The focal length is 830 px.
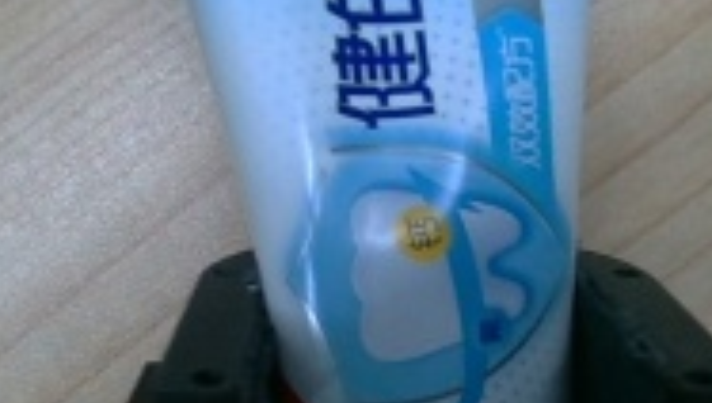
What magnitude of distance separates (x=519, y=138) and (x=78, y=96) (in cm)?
6.3

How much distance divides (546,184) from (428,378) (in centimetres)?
2.2

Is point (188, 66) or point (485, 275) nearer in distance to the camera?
point (485, 275)

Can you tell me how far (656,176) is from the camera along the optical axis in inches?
4.44

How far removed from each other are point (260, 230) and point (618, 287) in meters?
0.037

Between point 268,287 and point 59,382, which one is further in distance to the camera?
point 59,382

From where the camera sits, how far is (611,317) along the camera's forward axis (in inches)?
3.08

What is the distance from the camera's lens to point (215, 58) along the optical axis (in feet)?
0.272

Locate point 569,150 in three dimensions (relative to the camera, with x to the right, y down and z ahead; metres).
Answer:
(0.021, -0.005, 0.082)

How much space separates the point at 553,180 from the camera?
3.16 inches

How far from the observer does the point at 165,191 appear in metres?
0.113

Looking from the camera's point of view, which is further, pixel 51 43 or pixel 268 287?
pixel 51 43

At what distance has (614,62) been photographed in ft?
0.368

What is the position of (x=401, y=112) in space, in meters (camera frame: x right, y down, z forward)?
(0.004, -0.008, 0.079)

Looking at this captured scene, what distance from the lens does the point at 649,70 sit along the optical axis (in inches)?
4.42

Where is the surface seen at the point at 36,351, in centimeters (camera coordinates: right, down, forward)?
(-4.5, 2.1, 11.4)

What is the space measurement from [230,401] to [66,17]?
0.219ft

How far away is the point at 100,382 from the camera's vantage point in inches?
4.50

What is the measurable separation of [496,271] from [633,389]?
16mm

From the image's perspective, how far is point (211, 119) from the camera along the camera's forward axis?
0.113m
